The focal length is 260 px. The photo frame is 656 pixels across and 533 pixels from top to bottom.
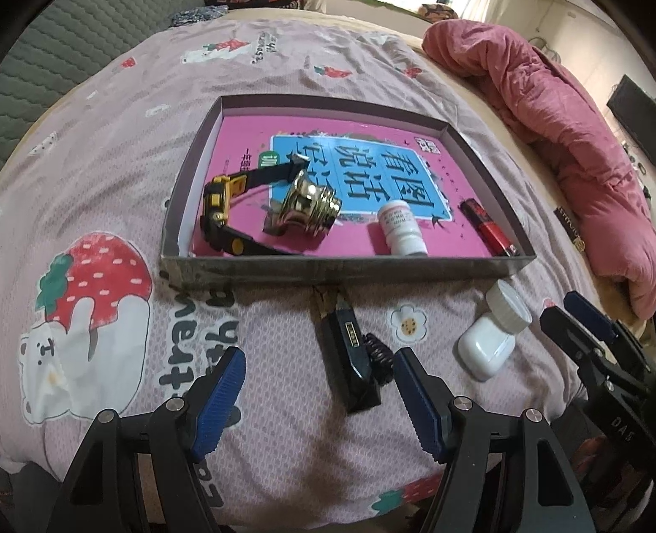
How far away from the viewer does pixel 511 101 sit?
0.513 meters

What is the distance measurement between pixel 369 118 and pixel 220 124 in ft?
0.593

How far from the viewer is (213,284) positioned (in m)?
0.154

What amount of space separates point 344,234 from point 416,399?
134 mm

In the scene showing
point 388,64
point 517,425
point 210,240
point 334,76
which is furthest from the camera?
point 388,64

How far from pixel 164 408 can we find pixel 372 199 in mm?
207

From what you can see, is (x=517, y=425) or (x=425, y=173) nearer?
(x=517, y=425)

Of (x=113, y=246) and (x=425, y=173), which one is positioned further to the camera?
(x=425, y=173)

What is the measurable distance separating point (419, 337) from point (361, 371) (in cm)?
6.4

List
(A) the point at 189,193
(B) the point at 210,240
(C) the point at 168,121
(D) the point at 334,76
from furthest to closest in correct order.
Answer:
(D) the point at 334,76, (C) the point at 168,121, (A) the point at 189,193, (B) the point at 210,240

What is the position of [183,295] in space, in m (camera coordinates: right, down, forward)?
(-0.095, 0.018, 0.152)

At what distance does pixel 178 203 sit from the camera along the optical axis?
0.155m

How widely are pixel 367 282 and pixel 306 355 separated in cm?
6.7

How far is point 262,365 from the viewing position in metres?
0.144

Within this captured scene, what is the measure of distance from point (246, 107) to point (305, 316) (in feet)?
0.818

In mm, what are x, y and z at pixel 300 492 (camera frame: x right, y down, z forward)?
(-16, 134, 111)

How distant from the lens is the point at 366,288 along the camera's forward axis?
0.616 ft

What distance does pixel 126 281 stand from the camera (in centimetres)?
14.2

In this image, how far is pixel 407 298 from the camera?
19.1 cm

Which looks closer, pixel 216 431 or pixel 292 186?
pixel 216 431

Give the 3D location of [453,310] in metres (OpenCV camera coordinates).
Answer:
(0.103, 0.035, 0.194)

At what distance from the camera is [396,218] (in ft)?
0.585

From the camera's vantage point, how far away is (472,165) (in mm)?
269
